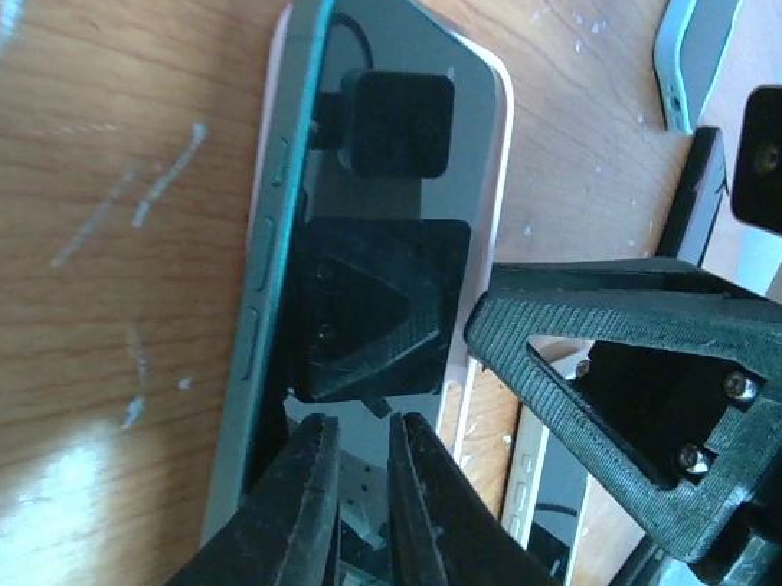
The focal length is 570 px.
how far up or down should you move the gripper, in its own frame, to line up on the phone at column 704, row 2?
6.4 cm up

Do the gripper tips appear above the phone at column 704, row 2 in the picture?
No

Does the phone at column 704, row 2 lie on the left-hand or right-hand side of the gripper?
Right

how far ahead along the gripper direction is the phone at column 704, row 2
23.8 cm

